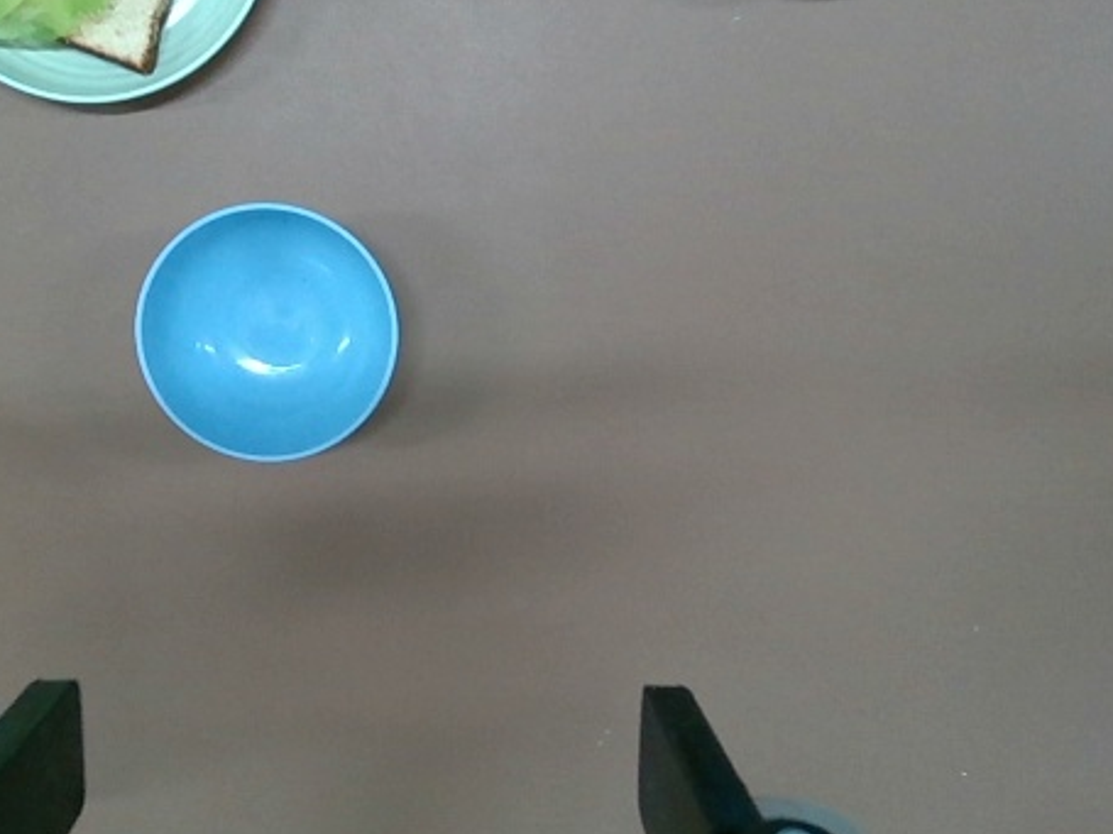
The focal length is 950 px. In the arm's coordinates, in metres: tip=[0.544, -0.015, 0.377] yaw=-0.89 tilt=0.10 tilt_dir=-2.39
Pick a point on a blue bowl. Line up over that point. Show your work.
Blue bowl: at (262, 311)
Spot straight below the gripper: (402, 330)
Offset right in the image ~ -0.076 m
Offset up in the image ~ 0.014 m
Image right, in the arm's axes = (cos(yaw), sin(yaw)) = (cos(-0.89), sin(-0.89)) = (0.629, -0.777)
Image up, in the arm's axes = (-sin(yaw), cos(yaw)) = (0.777, 0.629)
Move = offset right * image right + offset up * image up = -0.076 * (0.629, -0.777) + 0.014 * (0.777, 0.629) = (-0.037, 0.068) m
Target = tip + move = (0.544, -0.015) + (-0.037, 0.068) = (0.507, 0.053) m
Distance to move = sqrt((-0.037)**2 + 0.068**2) = 0.077 m
Lined up before moving (within 0.02 m)? 0.077 >= 0.02, so no
